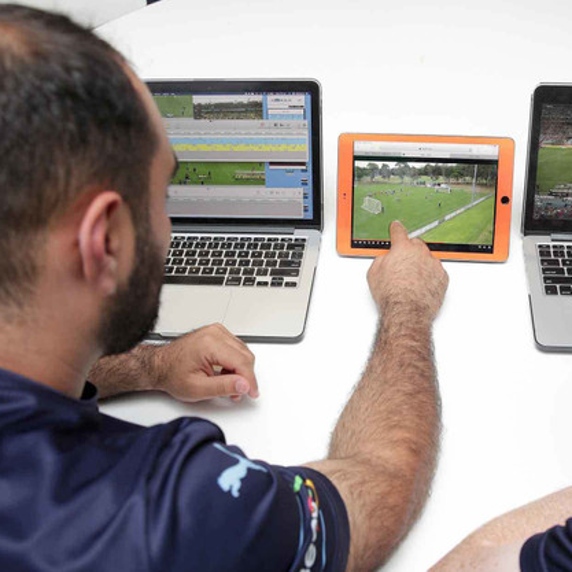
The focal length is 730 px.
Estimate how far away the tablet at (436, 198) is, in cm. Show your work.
Edge pixels: (335, 194), (513, 194)
Physical size: about 32.9 cm
Size in pixels = 513 - 335 = 178 px
Distance = focal length * physical size / size in pixels = 730 * 32.9 / 178 = 134.9 cm
